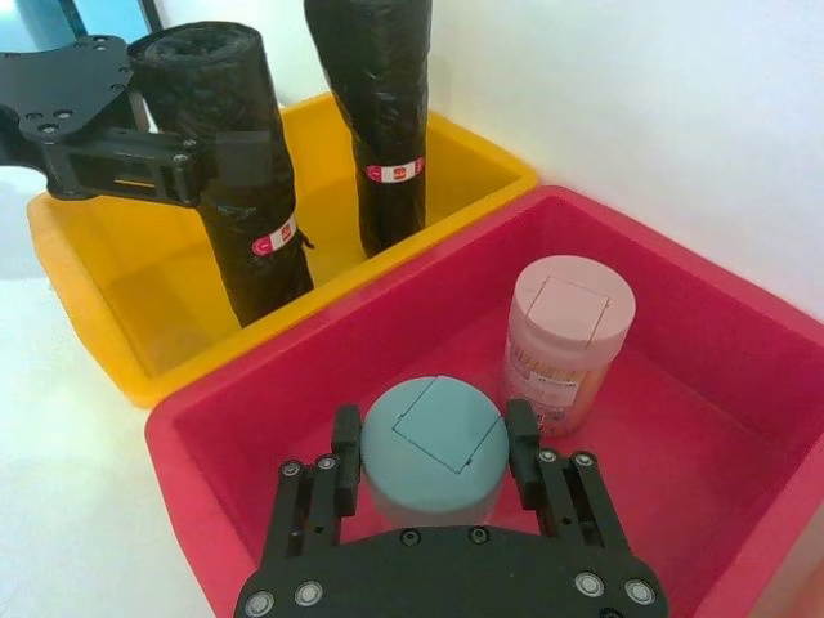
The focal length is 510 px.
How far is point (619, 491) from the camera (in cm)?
23.1
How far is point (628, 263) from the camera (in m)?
0.26
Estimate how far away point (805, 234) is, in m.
0.21
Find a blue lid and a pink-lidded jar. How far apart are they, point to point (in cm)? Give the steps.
Blue lid: pixel (430, 443), depth ≈ 15.2 cm
Pink-lidded jar: pixel (565, 335), depth ≈ 19.4 cm
Difference across the image ≈ 6.1 cm
Depth difference = 19.4 - 15.2 = 4.2 cm
Straight-line distance = sqrt(difference across the image^2 + depth difference^2) = sqrt(6.1^2 + 4.2^2) = 7.4 cm
